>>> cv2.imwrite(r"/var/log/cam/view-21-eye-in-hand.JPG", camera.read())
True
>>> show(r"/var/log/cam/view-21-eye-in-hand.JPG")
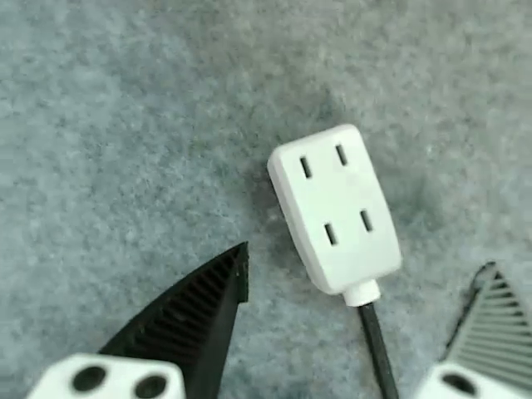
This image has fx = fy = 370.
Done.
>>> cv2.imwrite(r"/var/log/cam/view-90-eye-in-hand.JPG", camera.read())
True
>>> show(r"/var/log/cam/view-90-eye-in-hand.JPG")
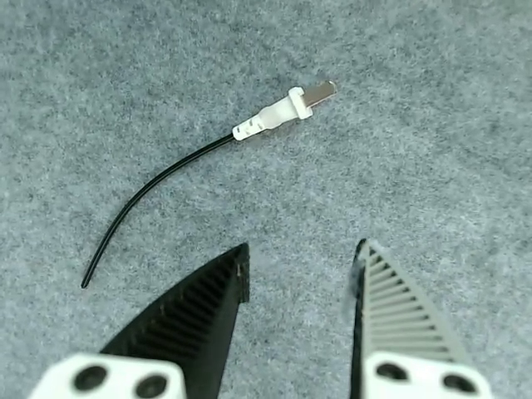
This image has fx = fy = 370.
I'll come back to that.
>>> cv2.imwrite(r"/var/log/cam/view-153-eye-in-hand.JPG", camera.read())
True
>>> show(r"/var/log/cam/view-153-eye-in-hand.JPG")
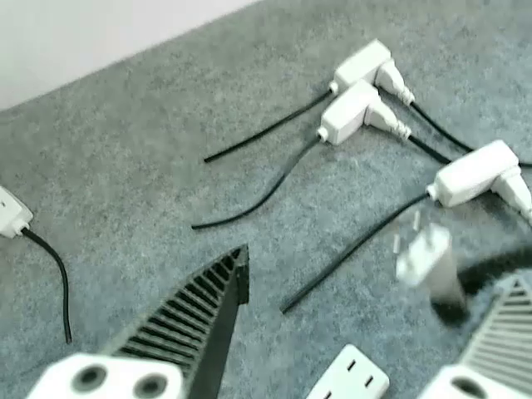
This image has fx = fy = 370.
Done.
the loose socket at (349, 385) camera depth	20.5cm
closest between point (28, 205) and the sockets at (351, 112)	The sockets at (351, 112)
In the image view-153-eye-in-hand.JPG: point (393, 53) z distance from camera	34.2cm
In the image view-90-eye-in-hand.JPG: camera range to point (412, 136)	17.9cm
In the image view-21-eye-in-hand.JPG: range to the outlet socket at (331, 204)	10.5cm
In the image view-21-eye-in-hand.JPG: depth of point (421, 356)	11.9cm
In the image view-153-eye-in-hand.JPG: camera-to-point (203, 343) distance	8.8cm
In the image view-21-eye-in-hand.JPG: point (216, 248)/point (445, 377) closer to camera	Point (445, 377)
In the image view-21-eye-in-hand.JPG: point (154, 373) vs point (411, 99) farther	Point (411, 99)
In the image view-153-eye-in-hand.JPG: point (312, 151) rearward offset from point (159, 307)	21.2cm
